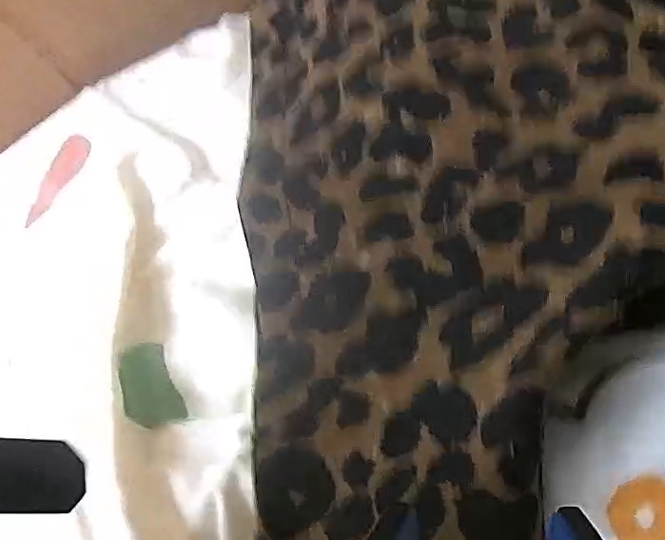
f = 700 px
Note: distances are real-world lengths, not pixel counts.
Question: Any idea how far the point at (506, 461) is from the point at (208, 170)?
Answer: Just about 0.238 m.

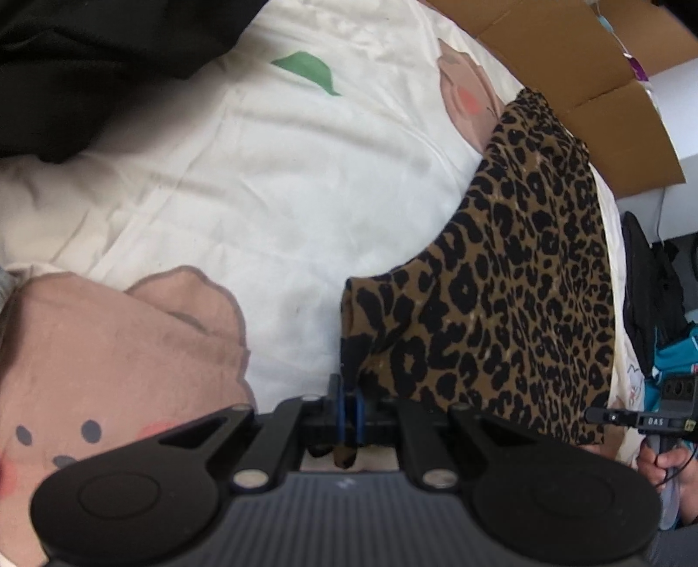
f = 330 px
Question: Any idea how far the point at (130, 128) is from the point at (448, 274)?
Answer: Just about 0.203 m.

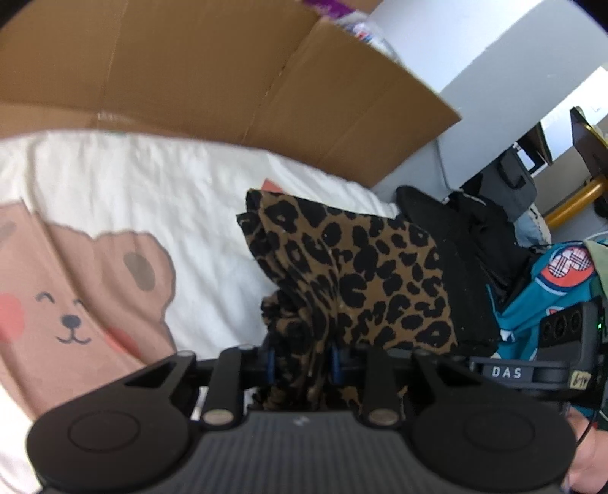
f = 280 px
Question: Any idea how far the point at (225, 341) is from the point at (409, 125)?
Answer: Just about 0.322 m.

